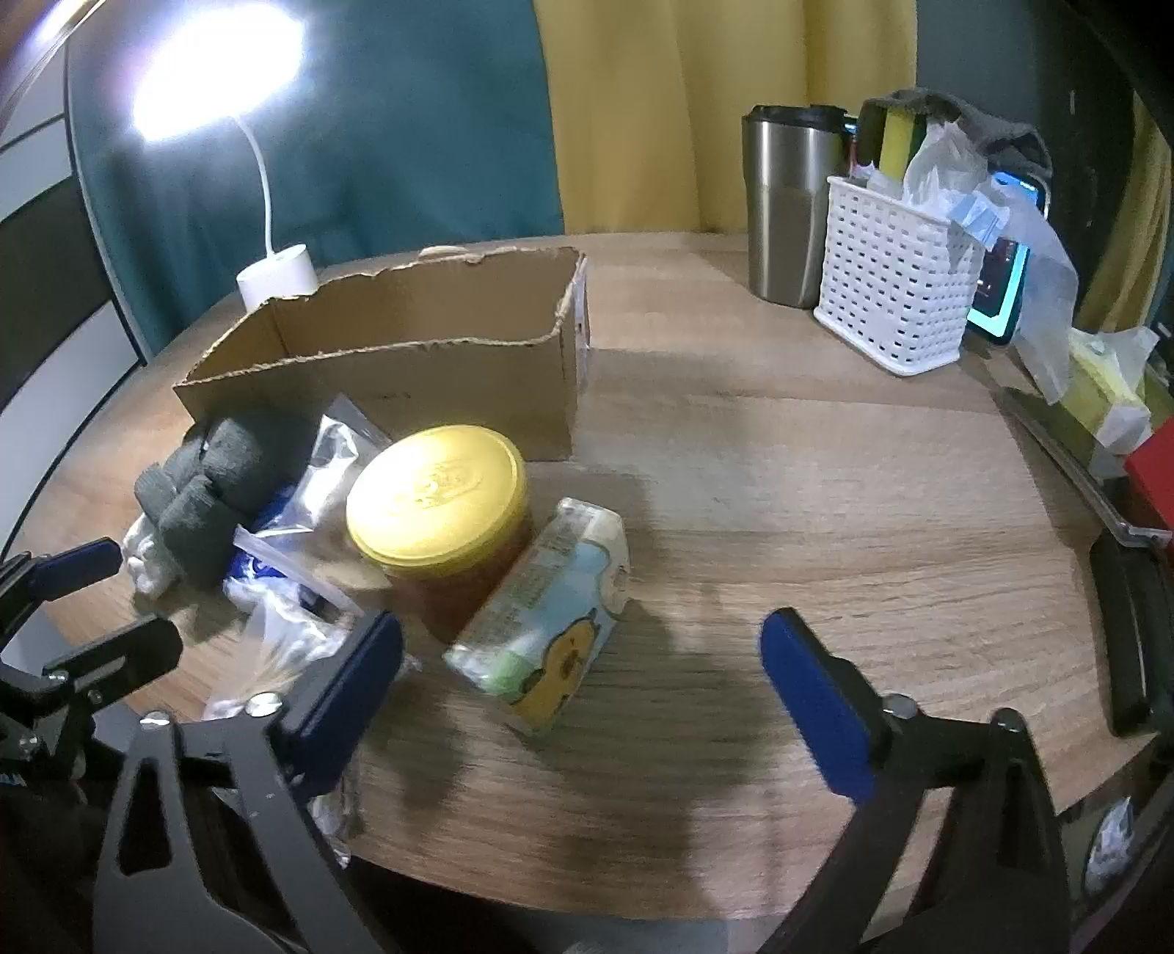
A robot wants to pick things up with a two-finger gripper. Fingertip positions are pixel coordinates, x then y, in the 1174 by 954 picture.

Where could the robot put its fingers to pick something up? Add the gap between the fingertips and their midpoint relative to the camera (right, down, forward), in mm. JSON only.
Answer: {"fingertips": [[408, 653], [559, 487]], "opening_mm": 80, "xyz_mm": [-30, 28, 145]}

